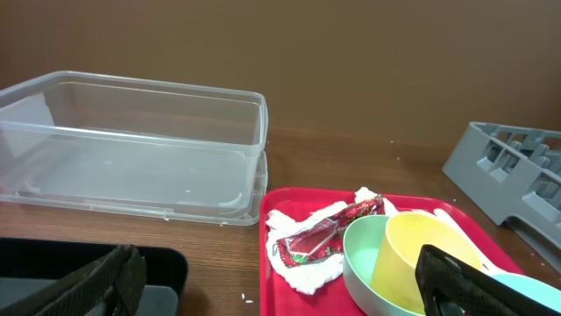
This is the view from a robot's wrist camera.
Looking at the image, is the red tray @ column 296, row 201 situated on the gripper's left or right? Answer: Right.
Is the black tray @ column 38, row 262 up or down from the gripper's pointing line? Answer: Shift down.
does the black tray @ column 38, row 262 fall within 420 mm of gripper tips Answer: yes
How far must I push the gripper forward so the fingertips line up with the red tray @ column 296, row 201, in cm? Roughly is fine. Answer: That'd be 26 cm.
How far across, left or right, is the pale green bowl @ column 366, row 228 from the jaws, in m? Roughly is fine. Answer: About 0.10 m right, I think.
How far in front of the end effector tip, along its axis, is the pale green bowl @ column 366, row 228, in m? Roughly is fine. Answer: 0.18 m more.
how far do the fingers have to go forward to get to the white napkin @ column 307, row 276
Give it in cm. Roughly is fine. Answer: The white napkin @ column 307, row 276: 13 cm.
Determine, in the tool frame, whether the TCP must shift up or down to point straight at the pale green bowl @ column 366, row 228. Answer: Go down.
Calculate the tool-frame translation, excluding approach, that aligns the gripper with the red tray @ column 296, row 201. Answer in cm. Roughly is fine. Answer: You'd move 2 cm right and 16 cm down.
